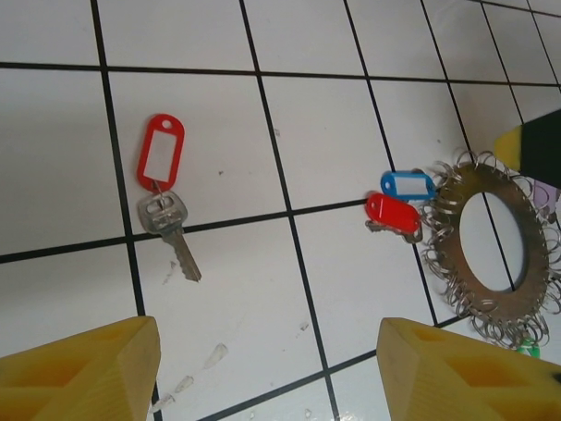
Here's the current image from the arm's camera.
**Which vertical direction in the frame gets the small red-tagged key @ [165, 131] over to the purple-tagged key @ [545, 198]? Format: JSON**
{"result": "down"}

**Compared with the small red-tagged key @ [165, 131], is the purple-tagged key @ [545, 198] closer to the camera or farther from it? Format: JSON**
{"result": "farther"}

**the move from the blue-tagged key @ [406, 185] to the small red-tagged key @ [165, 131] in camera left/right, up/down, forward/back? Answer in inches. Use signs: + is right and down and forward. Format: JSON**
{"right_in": -6.6, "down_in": -1.1, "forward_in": -2.7}

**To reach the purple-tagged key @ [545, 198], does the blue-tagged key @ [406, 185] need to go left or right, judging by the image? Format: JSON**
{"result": "right"}

